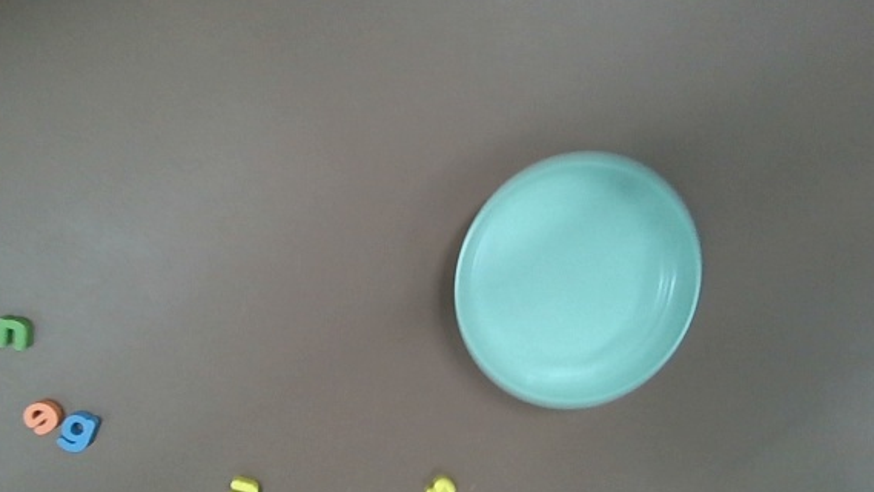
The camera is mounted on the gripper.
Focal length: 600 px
Does a 9 centimetres opening suffice to grasp the green plate across its width? Write 1 for yes and 0 for no.
Answer: 0
the depth at the green plate? A rough figure will do. Write numbers in words.
Answer: forty-eight centimetres
